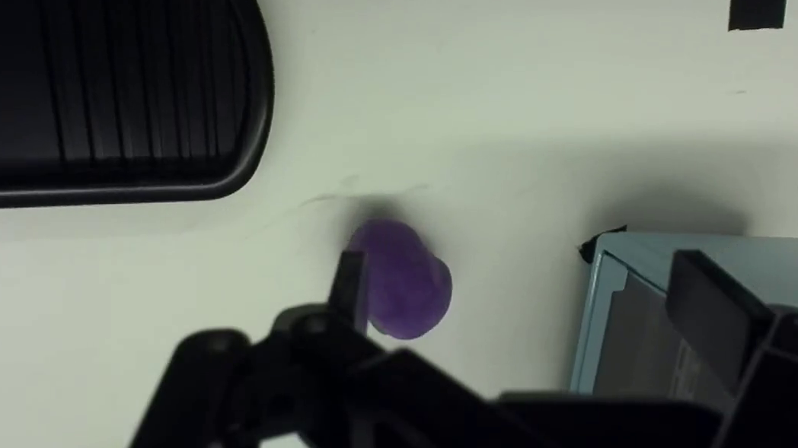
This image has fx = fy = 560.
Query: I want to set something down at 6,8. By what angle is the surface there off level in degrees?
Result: 0 deg.
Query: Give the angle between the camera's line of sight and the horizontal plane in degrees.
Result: 69 deg.
